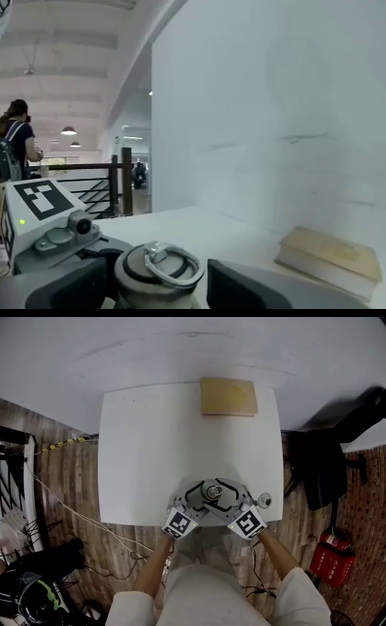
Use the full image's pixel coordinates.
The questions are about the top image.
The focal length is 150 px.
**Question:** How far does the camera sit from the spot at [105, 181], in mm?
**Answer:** 2426 mm from the camera.

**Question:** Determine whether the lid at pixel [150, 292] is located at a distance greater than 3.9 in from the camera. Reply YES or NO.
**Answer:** NO

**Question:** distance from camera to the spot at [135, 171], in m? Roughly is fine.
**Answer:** Depth: 5.02 m.

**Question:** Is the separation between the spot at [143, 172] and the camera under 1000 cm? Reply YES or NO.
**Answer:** YES

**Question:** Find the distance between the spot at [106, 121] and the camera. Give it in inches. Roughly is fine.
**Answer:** Depth: 140 in.

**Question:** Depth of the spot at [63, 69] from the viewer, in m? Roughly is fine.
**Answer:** Its depth is about 2.90 m.

